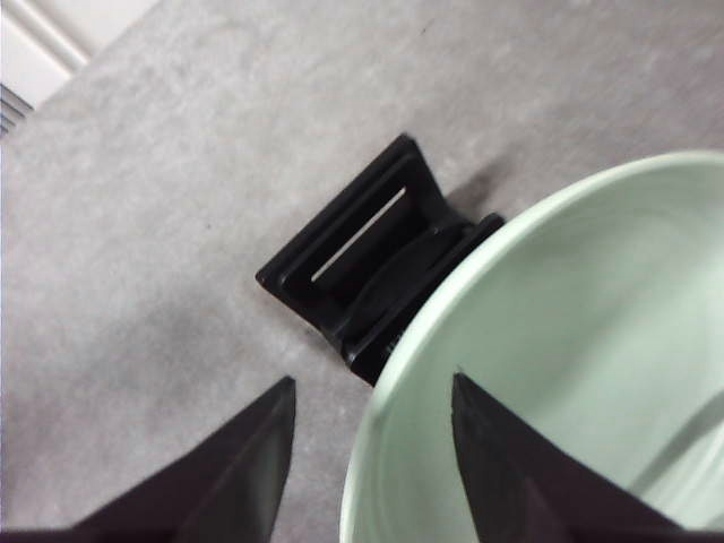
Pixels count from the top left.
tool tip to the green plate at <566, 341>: 3 inches
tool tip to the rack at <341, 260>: 7 inches
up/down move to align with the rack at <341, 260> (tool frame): down 1 inch
